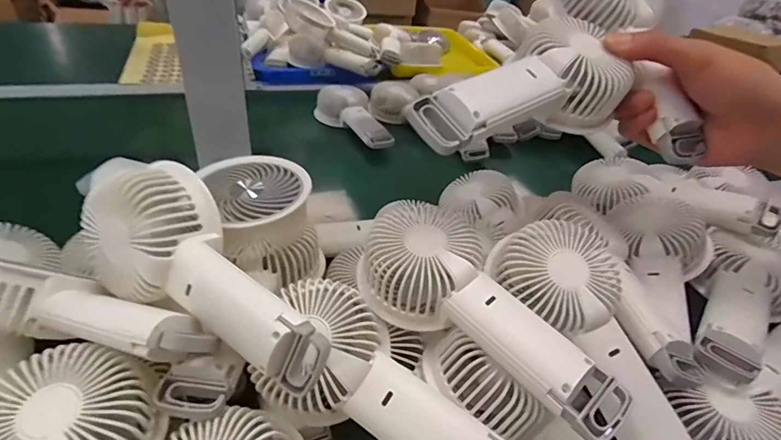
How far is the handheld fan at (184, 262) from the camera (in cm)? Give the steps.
Opposite edges: (119, 168), (299, 396)
Actual size ~ 16.8 cm
Size in pixels = sqrt((299 - 119)**2 + (396 - 168)**2) = 290 px
Focal length ~ 430 px
Depth = focal length * actual size / size in pixels = 430 * 16.8 / 290 = 24.9 cm
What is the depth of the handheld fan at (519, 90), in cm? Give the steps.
Opposite edges: (423, 141), (603, 29)
Actual size ~ 14.1 cm
Size in pixels = sqrt((603 - 423)**2 + (141 - 29)**2) = 212 px
Depth = focal length * actual size / size in pixels = 430 * 14.1 / 212 = 28.6 cm
